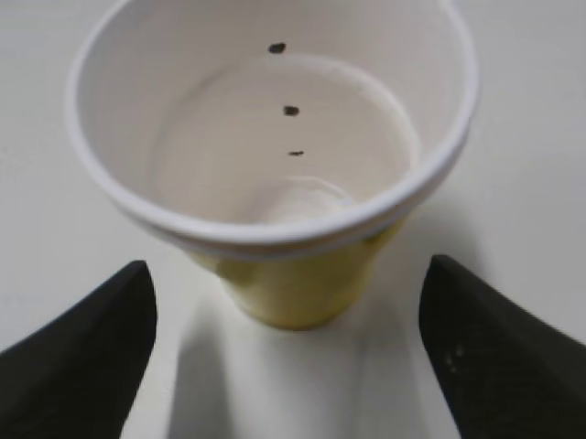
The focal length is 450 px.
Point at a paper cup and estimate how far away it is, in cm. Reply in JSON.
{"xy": [267, 133], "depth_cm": 13.4}
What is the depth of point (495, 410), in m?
0.09
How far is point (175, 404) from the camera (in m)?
0.13
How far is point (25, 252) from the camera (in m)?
0.15
